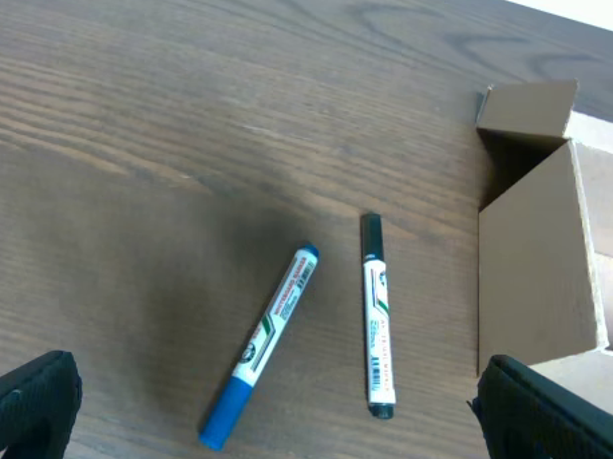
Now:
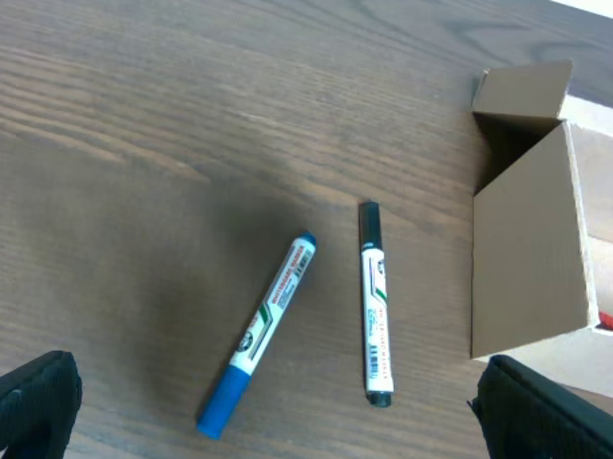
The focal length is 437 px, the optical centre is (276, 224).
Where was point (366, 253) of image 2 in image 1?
[368, 265]
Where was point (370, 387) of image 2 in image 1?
[372, 399]
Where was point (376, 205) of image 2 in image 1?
[378, 217]
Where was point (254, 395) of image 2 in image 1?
[257, 406]
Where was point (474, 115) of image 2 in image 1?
[478, 130]
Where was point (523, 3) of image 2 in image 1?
[524, 16]
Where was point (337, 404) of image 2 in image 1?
[340, 416]
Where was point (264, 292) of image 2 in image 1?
[266, 303]
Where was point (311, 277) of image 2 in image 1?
[313, 288]
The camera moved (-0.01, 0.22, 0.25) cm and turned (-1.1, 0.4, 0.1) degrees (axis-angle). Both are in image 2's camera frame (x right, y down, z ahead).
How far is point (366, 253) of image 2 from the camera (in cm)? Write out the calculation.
Match in image 1: (368, 265)
Lens distortion: small
With the camera's turn undone = (368, 265) rotated by (1.1, -0.4, -0.1) degrees = (365, 256)
Shift in y = 256 - 253 = 3 px, too small to triangulate
Depth by eye ≈ 30.2 cm
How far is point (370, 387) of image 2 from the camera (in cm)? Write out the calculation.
Match in image 1: (372, 399)
Lens distortion: small
With the camera's turn undone = (372, 399) rotated by (1.1, -0.4, -0.1) degrees = (368, 389)
Shift in x = 368 - 370 = -2 px, too small to triangulate
Depth by eye ≈ 26.3 cm
